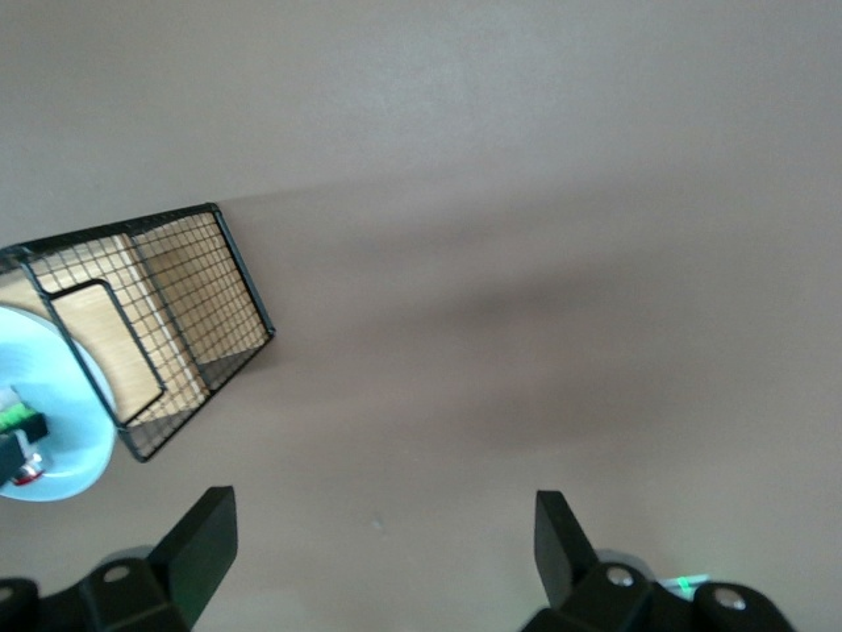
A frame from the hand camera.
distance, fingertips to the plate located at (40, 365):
0.406 m
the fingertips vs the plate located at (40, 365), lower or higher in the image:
lower
